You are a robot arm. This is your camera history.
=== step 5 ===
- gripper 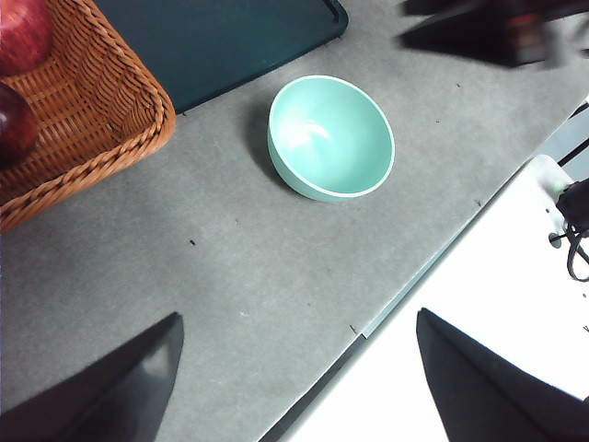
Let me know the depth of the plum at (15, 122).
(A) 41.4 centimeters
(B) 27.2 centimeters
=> (B) 27.2 centimeters
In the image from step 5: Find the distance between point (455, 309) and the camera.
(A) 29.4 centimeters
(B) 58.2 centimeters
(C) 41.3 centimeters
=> (C) 41.3 centimeters
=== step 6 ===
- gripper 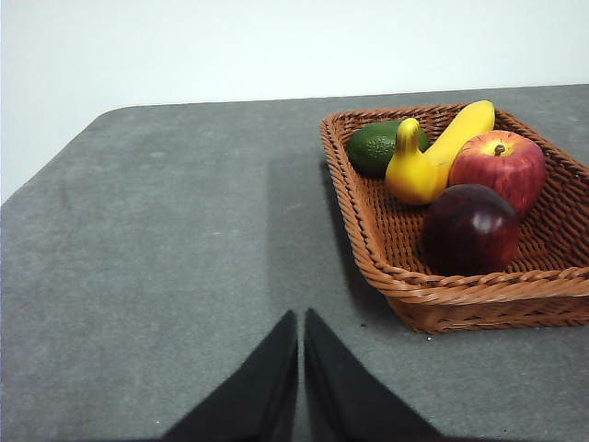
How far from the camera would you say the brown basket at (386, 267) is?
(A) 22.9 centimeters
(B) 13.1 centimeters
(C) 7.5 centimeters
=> (A) 22.9 centimeters
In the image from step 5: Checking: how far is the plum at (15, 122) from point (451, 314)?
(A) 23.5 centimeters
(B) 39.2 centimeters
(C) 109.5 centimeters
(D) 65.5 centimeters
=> (B) 39.2 centimeters
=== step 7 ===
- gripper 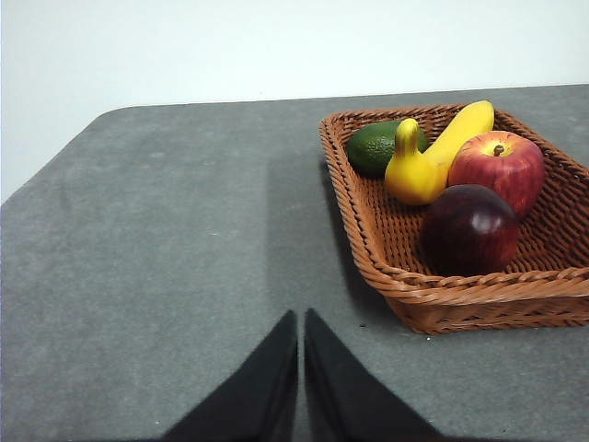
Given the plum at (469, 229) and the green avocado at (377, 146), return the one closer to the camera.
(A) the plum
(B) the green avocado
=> (A) the plum
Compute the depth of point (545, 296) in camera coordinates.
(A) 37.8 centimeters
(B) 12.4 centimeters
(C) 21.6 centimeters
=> (C) 21.6 centimeters
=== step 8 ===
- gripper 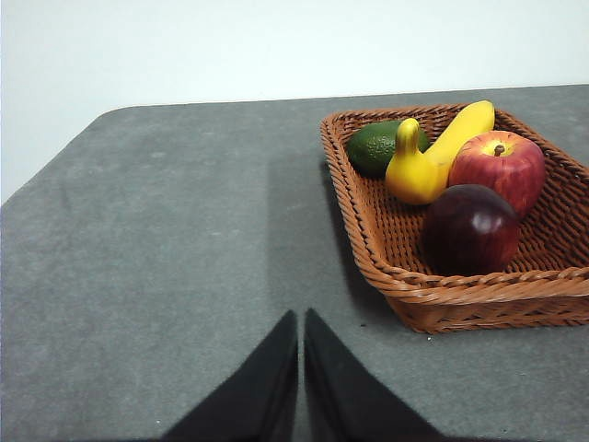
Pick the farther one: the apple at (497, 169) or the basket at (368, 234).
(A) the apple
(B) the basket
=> (A) the apple
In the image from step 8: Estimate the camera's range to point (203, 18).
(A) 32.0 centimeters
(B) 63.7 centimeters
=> (B) 63.7 centimeters
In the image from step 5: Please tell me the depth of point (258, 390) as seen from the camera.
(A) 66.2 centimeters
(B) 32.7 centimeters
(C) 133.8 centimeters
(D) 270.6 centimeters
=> (B) 32.7 centimeters
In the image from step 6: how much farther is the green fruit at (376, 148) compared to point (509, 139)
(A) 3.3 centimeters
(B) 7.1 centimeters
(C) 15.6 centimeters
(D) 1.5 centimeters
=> (B) 7.1 centimeters
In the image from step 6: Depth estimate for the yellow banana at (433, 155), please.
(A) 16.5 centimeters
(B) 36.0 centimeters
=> (B) 36.0 centimeters
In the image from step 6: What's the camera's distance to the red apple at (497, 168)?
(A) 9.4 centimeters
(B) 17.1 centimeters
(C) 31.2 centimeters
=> (C) 31.2 centimeters
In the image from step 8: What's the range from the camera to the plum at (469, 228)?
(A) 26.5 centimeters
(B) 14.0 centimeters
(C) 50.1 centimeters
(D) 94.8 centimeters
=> (A) 26.5 centimeters
